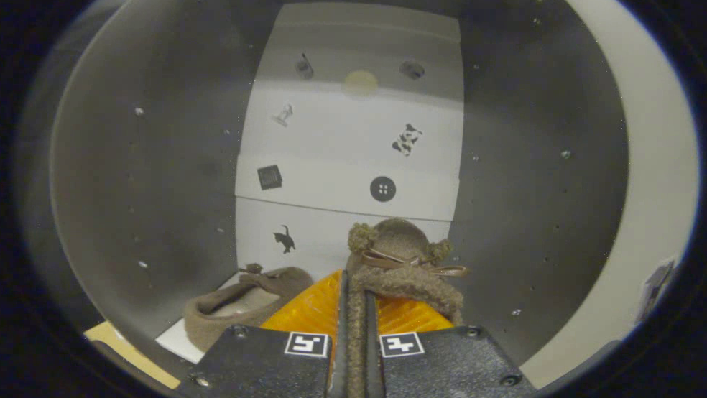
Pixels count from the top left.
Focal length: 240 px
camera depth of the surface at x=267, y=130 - 33 centimetres
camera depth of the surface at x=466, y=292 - 26 centimetres
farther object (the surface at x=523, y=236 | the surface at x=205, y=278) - The surface at x=205, y=278
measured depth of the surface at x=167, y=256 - 20 centimetres
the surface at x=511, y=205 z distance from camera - 20 centimetres
